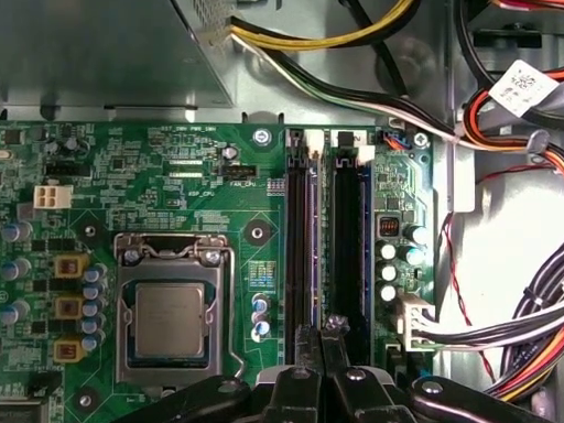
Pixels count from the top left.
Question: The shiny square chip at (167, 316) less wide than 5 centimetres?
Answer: Yes.

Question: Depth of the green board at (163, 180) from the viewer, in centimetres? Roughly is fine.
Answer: It's roughly 20 centimetres from the lens.

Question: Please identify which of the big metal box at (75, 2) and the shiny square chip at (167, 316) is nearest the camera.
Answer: The big metal box, it seems.

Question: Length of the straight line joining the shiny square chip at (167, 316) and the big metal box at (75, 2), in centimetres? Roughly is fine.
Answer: It's about 14 centimetres.

